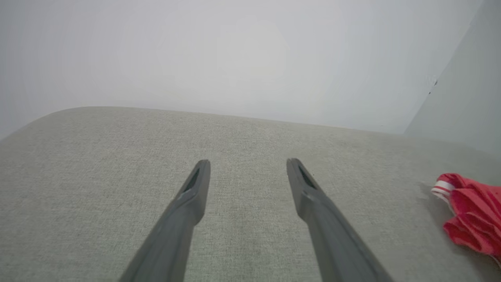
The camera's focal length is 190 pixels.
The camera is separated from the pale wall near (235, 59) by 52.6 centimetres.
The nearer to the camera, of the spot at (304, 12) and the spot at (58, 207), is the spot at (58, 207).
Of the spot at (397, 115) and the spot at (87, 29), the camera is closer to the spot at (87, 29).
The camera sees the spot at (66, 267) at a depth of 14.2 centimetres.
The estimated distance from the spot at (397, 115) to the pale wall near (235, 59) is 61.1 centimetres.
The distance between the lens and the spot at (253, 91) is 57.9 centimetres.
The z-distance from the camera to the spot at (384, 94) is 62.9 centimetres.
